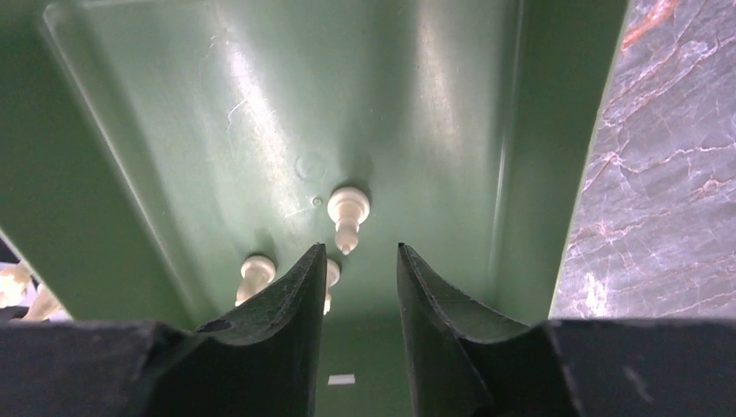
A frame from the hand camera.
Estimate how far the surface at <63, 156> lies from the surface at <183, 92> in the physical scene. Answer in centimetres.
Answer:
roughly 5.0 cm
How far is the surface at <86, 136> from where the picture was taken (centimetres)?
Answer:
roughly 15.2 cm
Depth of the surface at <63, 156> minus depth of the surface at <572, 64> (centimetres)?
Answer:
roughly 3.4 cm
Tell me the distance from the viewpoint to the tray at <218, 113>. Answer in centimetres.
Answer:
roughly 15.5 cm
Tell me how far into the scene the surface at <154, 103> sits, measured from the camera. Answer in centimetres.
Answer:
roughly 15.3 cm
